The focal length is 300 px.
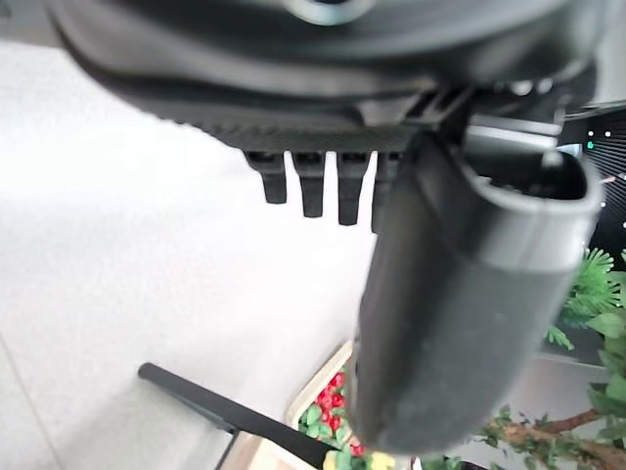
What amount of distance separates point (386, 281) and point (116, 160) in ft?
2.31

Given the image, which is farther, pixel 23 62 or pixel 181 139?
pixel 181 139

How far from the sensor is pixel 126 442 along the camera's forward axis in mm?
595

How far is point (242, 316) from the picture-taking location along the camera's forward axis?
0.86 meters

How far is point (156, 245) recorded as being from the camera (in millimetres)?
660

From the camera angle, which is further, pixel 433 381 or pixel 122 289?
pixel 122 289

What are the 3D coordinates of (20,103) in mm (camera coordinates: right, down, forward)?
(-492, -225, 471)

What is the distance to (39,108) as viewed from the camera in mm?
494

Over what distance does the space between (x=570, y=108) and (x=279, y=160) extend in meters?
0.10

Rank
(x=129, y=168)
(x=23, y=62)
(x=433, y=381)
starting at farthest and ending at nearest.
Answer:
(x=129, y=168) > (x=23, y=62) > (x=433, y=381)

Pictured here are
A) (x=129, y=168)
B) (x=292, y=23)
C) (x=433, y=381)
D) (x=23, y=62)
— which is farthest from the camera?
(x=129, y=168)

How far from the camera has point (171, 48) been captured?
4.8 cm

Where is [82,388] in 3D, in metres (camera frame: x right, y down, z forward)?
(-0.442, 0.265, 0.538)

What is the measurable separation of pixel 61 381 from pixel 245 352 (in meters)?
0.43

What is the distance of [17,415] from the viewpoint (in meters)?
0.46

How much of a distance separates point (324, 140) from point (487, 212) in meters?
0.05

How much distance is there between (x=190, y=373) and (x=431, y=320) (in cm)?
80.3

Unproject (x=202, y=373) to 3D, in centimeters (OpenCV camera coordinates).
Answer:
(-30.8, 32.9, 75.0)

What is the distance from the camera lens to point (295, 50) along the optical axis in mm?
47

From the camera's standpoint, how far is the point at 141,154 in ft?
2.09

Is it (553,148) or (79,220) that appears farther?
(79,220)

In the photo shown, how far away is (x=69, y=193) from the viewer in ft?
1.75

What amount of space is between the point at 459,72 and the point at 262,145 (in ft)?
0.19
